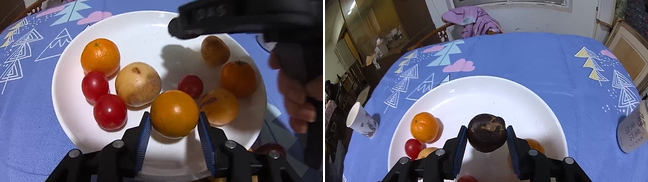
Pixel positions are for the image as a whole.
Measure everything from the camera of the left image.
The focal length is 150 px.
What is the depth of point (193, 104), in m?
0.111
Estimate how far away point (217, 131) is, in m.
0.091
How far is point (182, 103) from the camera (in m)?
0.106
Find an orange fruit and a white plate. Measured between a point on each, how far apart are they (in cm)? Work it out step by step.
Orange fruit: pixel (174, 114), depth ≈ 10.0 cm
White plate: pixel (64, 114), depth ≈ 10.1 cm
Difference across the image ≈ 9.4 cm
Depth difference = 10.1 − 10.0 = 0.1 cm
Straight-line distance = √(difference across the image² + depth difference²) = √(9.4² + 0.1²) = 9.4 cm
